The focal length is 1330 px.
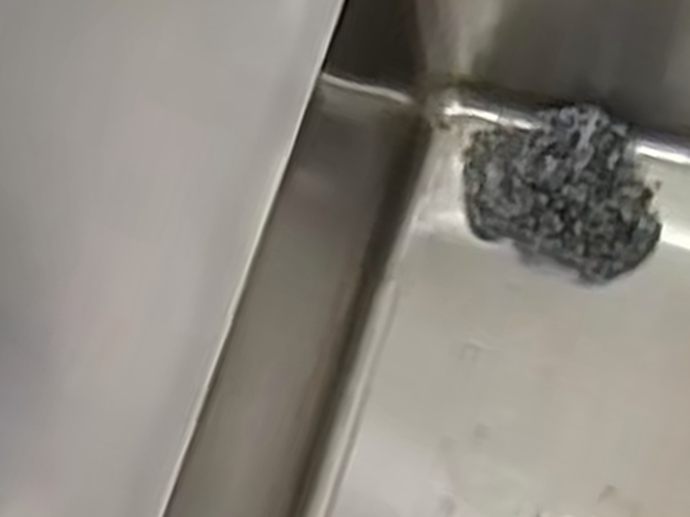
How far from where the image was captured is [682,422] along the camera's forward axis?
0.77 metres

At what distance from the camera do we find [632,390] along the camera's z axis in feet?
2.56

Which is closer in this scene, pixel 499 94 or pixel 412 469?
pixel 412 469

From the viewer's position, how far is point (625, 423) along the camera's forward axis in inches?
30.43

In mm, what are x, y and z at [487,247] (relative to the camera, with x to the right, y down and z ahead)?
(88, -7, 821)

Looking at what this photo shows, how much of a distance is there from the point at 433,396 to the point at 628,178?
0.584 ft

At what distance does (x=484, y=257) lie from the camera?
0.82 metres

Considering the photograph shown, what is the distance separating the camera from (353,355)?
0.80 m

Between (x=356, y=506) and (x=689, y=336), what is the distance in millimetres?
223

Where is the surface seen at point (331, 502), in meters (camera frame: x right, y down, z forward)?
(-0.008, 0.141, 0.768)

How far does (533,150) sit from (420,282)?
10.7 cm

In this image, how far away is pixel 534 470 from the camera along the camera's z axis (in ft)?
2.53

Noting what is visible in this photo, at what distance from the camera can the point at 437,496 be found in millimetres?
770

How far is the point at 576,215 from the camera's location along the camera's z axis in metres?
0.80

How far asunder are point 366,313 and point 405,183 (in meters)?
0.09

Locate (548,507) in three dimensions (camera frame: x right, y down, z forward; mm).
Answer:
(118, 145, 761)

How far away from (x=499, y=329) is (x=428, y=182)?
0.10 meters

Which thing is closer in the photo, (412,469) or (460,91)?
(412,469)

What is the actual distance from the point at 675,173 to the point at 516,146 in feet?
0.33

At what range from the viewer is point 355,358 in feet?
2.62
